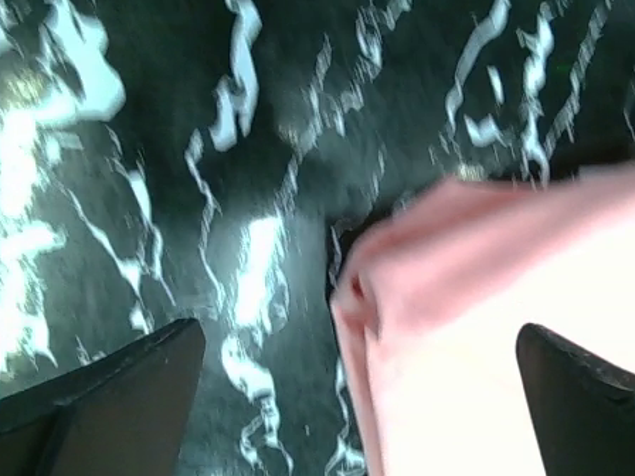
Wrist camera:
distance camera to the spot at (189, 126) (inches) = 8.3
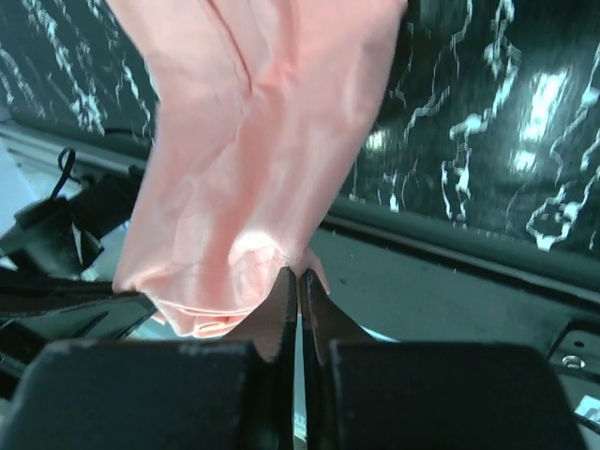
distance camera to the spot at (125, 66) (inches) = 13.9
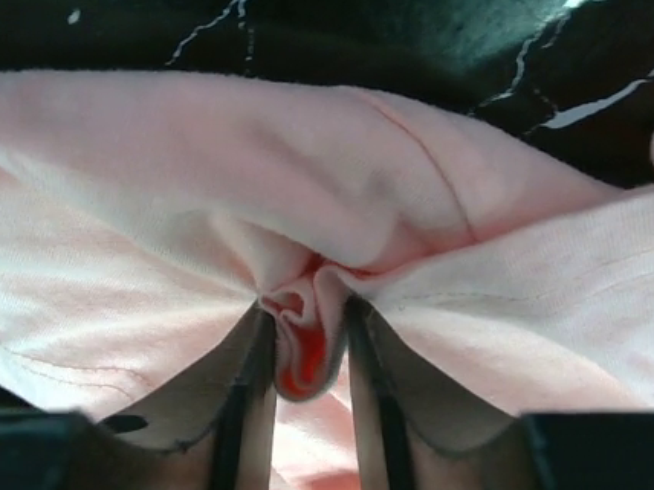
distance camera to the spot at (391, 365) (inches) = 4.0
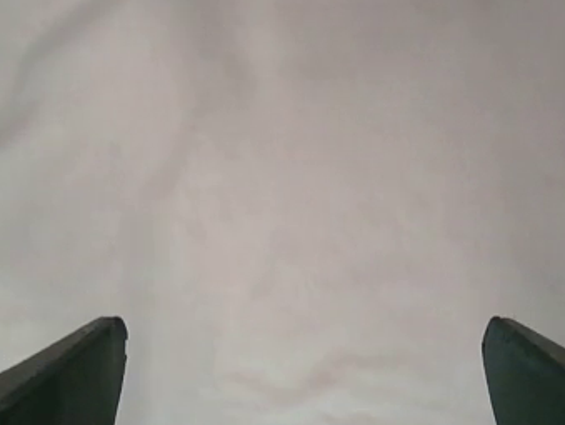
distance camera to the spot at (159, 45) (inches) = 9.1
